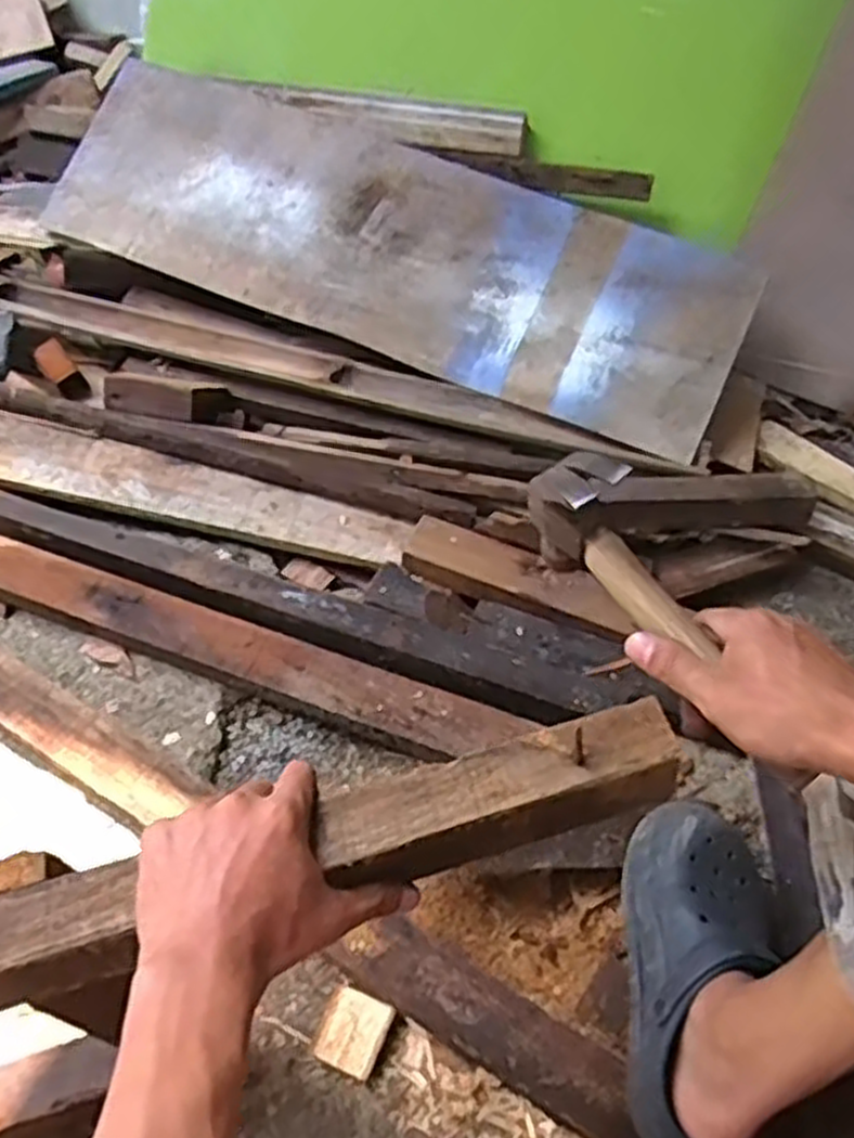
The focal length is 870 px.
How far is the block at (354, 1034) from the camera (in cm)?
75.0
